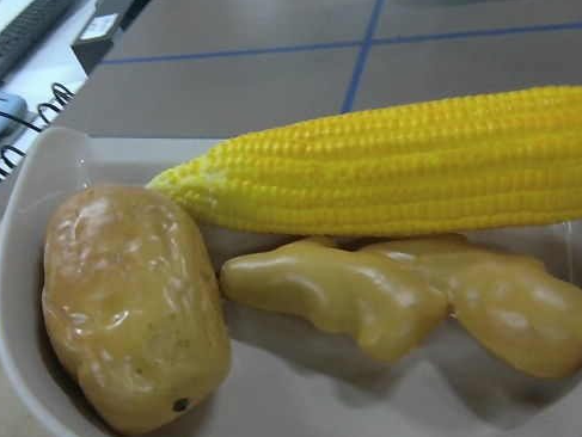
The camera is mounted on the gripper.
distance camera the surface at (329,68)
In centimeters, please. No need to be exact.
I'd estimate 67 centimeters.
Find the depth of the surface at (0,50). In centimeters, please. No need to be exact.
The surface at (0,50) sits about 117 centimeters away.
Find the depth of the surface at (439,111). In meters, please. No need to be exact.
0.20 meters or so.
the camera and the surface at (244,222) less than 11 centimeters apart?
no
